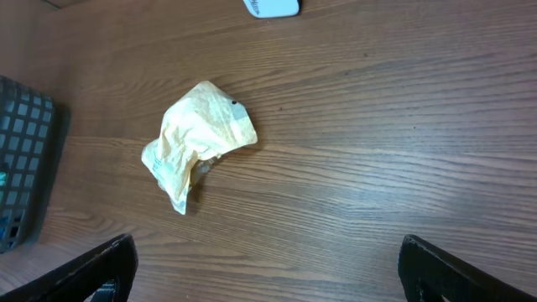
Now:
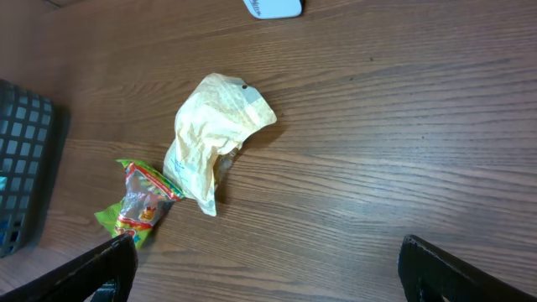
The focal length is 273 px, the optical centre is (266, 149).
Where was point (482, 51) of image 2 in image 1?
[469, 46]
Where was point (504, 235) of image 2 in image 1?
[490, 216]
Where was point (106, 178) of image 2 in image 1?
[106, 173]
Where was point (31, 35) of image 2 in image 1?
[30, 35]
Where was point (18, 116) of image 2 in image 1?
[19, 112]
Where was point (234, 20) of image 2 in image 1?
[233, 19]
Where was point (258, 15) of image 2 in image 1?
[257, 14]
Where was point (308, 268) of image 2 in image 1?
[306, 254]
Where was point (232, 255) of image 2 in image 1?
[233, 244]
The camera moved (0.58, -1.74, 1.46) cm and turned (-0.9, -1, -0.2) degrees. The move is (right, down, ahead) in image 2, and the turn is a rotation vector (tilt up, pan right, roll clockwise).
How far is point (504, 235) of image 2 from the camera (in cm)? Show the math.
In image 1: (490, 216)
Lens distortion: small
Corrected for the turn = (490, 216) rotated by (0.9, 1, 0.2) degrees = (497, 213)
Shift in y = 213 - 235 = -22 px
Pixels from centre = 213 - 149 = 64 px
Depth = (focal length × move down - pixels from centre × move ahead) / shift = (273 × (-1.74) - 64 × 1.46) / (-22) = (-475.02 - 93.44) / (-22) = -568.46 / (-22) = 25.8 cm
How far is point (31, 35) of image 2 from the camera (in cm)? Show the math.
In image 1: (30, 35)
Lens distortion: small
Corrected for the turn = (30, 35) rotated by (0.9, 1, 0.2) degrees = (37, 31)
Shift in x = 37 - 31 = 6 px, too small to triangulate
Depth by eye ≈ 82.9 cm
